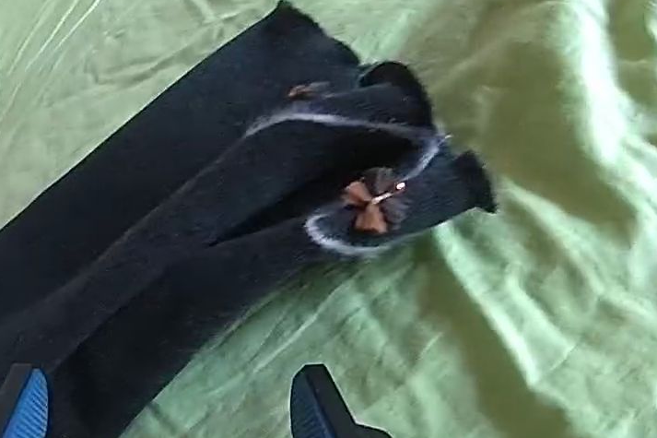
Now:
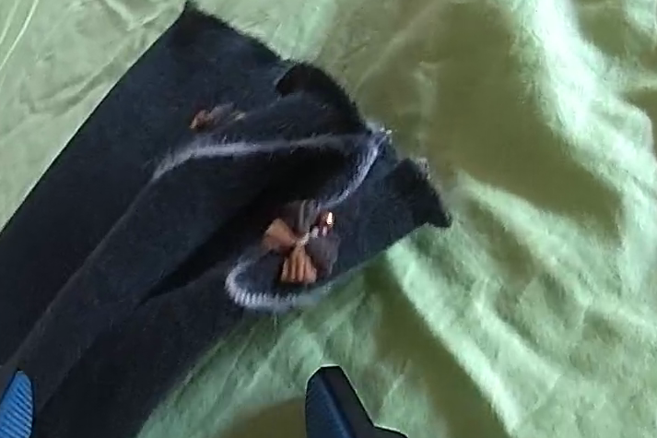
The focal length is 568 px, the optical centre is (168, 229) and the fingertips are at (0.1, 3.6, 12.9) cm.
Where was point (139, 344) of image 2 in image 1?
[210, 277]
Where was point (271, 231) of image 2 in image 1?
[349, 189]
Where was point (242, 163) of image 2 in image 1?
[330, 132]
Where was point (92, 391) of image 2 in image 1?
[150, 321]
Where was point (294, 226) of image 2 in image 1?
[371, 187]
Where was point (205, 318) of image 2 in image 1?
[282, 254]
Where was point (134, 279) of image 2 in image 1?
[215, 218]
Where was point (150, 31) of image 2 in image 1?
[229, 26]
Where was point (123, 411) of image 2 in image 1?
[178, 341]
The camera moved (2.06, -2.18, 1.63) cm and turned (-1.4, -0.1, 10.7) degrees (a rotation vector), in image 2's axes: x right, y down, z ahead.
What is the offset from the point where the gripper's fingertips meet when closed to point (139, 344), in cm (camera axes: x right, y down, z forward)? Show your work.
Match in image 1: (210, 277)
Lens distortion: small
Without the rotation = (210, 277) rotated by (1.4, 0.1, -10.7) degrees = (218, 254)
Shift in y = 254 - 344 = -90 px
Pixels from centre = 254 - 229 = 25 px
Depth = (focal length * move down - pixels from centre * move ahead) / shift = (568 * (-2.18) - 25 * 1.63) / (-90) = (-1238.24 - 40.75) / (-90) = -1278.99 / (-90) = 14.2 cm
Right of the camera = (x - centre x) * depth / focal length = (139 - 168) * 14.2 / 568 = -0.7 cm
Down from the camera = (y - centre y) * depth / focal length = (344 - 229) * 14.2 / 568 = 2.9 cm
From the fingertips = (right, down, depth) - fingertips = (-0.7, 2.9, 14.2) - (0.1, 3.6, 12.9) = (-0.8, -0.7, 1.3) cm
If I closed now, would that point be between the fingertips? maybe
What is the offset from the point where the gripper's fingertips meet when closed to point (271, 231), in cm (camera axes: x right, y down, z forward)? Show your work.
Match in image 1: (349, 189)
Lens distortion: small
Without the rotation = (349, 189) rotated by (1.4, 0.1, -10.7) degrees = (339, 142)
Shift in y = 142 - 231 = -89 px
Pixels from centre = 142 - 229 = -87 px
Depth = (focal length * move down - pixels from centre * move ahead) / shift = (568 * (-2.18) - (-87) * 1.63) / (-89) = (-1238.24 - (-141.81)) / (-89) = -1096.43 / (-89) = 12.3 cm
Right of the camera = (x - centre x) * depth / focal length = (271 - 168) * 12.3 / 568 = 2.2 cm
Down from the camera = (y - centre y) * depth / focal length = (231 - 229) * 12.3 / 568 = 0.0 cm
From the fingertips = (right, down, depth) - fingertips = (2.2, 0.0, 12.3) - (0.1, 3.6, 12.9) = (2.1, -3.6, -0.6) cm
If I closed now, would that point be between the fingertips? no
